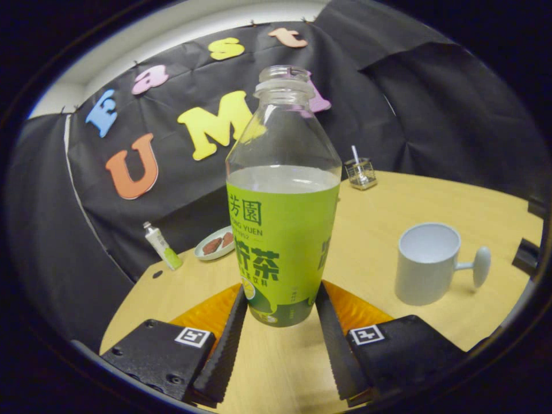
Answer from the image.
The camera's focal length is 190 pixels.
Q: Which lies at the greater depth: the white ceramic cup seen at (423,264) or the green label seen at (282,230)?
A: That's the white ceramic cup.
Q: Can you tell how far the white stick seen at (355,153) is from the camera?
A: About 60.6 cm from the camera.
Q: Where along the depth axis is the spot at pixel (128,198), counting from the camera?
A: Looks like 65.7 cm.
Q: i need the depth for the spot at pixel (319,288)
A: Depth: 13.0 cm.
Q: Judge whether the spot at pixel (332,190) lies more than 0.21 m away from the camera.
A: Nope.
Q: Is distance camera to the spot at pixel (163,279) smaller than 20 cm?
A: Nope.
